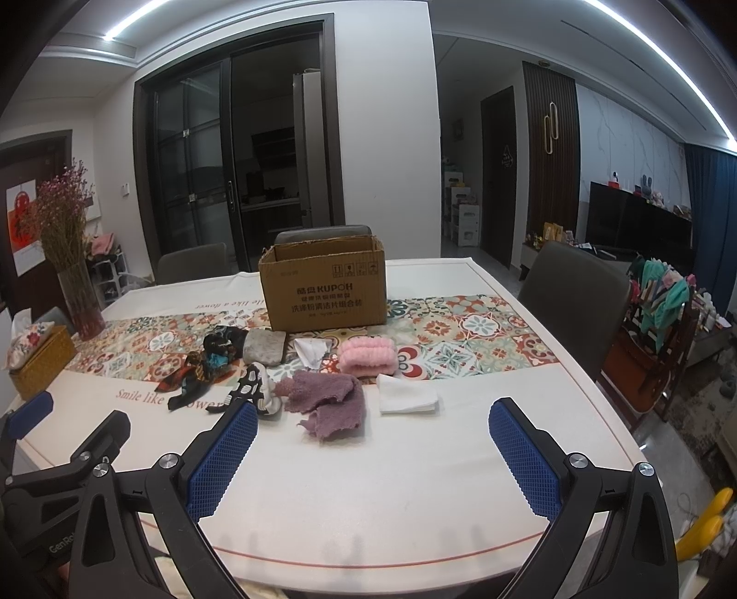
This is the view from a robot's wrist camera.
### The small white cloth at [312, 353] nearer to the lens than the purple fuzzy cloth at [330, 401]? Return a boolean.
false

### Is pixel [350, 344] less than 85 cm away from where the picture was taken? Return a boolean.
true

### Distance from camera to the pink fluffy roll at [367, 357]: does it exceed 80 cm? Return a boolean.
false

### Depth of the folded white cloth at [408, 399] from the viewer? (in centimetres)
36.9 cm.

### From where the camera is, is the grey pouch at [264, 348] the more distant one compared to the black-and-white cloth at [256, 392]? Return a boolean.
true

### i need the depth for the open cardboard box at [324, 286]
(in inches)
It's 20.1 in away.

